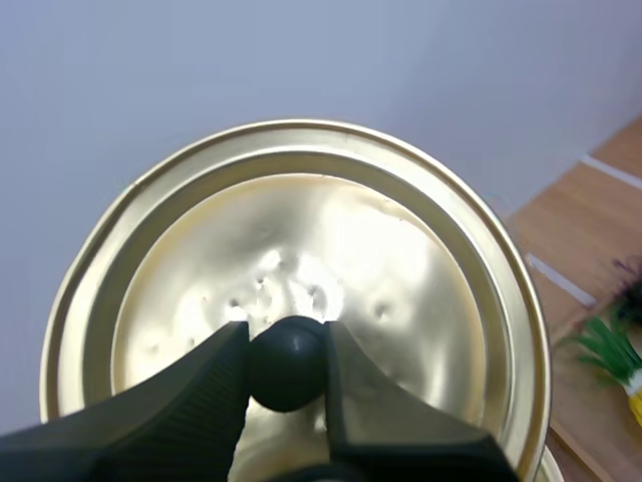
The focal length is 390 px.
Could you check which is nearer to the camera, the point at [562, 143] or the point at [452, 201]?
point at [452, 201]
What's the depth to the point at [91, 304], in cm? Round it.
13
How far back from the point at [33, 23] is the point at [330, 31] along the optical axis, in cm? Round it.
8
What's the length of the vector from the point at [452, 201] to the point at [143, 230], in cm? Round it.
11
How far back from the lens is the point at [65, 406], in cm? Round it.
13
